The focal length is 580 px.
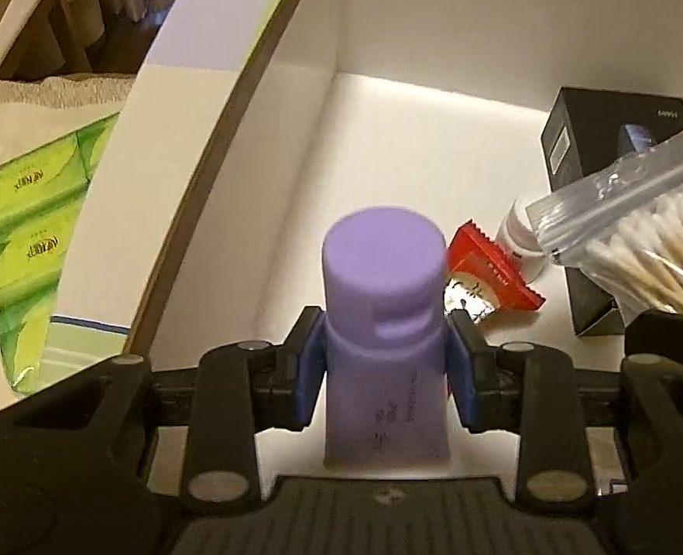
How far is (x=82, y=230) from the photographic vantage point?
0.923 ft

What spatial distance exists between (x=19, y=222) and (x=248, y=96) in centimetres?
41.1

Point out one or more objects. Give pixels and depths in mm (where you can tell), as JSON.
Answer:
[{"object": "purple bottle", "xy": [385, 310], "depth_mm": 126}, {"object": "small white bottle", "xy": [516, 232]}, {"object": "red sachet", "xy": [482, 275], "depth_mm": 244}]

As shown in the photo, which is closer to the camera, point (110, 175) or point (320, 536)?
point (320, 536)

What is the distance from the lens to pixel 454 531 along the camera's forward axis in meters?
0.06

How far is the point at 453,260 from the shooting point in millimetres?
251

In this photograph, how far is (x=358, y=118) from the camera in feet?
1.04

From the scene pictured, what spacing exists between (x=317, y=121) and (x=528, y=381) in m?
0.24

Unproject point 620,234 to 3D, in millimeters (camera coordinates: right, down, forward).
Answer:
(75, -10, 143)

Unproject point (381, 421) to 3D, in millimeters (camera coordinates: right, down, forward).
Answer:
(9, 34, 133)

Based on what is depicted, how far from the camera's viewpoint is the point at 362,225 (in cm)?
13.7

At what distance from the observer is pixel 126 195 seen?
0.29 meters

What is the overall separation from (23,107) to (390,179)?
608mm

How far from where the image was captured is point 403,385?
0.433 ft

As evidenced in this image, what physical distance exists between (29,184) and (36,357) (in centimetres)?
18.2

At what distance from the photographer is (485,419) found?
0.10m

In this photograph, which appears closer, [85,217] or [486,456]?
[486,456]

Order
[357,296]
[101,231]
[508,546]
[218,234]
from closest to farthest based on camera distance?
[508,546] → [357,296] → [218,234] → [101,231]
